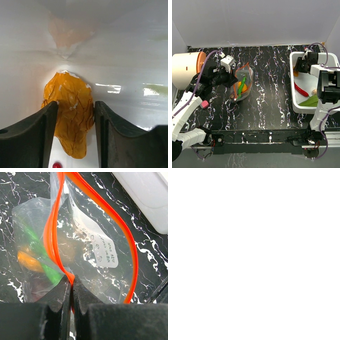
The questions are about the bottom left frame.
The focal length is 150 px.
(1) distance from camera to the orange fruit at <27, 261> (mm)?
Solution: 358
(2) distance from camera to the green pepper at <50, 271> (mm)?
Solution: 341
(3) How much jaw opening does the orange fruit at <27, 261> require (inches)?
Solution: 1
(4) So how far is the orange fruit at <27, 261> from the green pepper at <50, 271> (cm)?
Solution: 6
